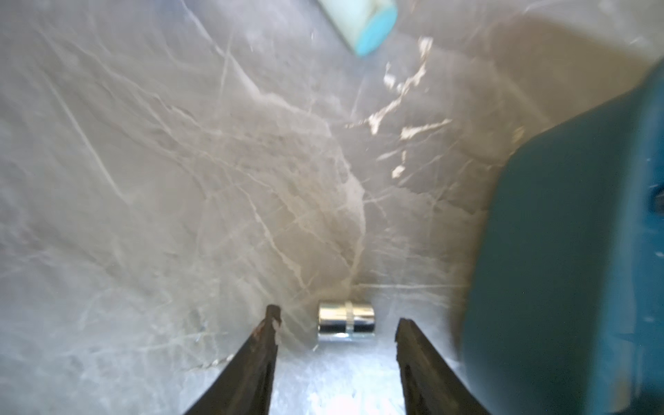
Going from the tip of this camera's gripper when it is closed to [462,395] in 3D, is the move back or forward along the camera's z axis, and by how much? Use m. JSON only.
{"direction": "back", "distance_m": 0.036}

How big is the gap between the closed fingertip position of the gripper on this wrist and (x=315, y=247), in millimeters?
36

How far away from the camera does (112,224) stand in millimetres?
104

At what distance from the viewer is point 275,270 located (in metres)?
0.110

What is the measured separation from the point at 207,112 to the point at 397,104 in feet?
0.313

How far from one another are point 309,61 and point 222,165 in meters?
0.066

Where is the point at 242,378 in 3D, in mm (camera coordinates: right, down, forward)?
(-27, 49, 69)

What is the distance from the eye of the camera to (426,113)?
0.409 ft

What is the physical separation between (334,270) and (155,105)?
0.113 m

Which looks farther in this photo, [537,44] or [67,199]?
[537,44]

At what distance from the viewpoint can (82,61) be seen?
0.107 meters

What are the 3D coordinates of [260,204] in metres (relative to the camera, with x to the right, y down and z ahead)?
(-0.035, 0.001, 0.112)

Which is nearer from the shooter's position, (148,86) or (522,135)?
(148,86)

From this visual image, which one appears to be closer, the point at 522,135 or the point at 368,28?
the point at 368,28

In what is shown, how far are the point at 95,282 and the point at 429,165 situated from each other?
0.540ft

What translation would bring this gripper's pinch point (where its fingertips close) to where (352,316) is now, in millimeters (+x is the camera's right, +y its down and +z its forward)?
(9, -3, 6)

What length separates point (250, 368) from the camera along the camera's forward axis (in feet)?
0.240

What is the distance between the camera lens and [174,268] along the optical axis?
0.346 ft

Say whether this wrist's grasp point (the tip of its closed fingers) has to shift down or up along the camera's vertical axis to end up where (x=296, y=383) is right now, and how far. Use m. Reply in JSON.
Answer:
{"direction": "down", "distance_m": 0.029}

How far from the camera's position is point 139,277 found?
10.4 centimetres

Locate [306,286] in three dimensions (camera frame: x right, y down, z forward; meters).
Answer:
(-0.013, 0.038, 0.112)

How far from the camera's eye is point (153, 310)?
0.103m

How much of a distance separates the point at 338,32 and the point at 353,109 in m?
0.040

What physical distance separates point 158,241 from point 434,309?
0.136m

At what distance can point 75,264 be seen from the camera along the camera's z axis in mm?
101
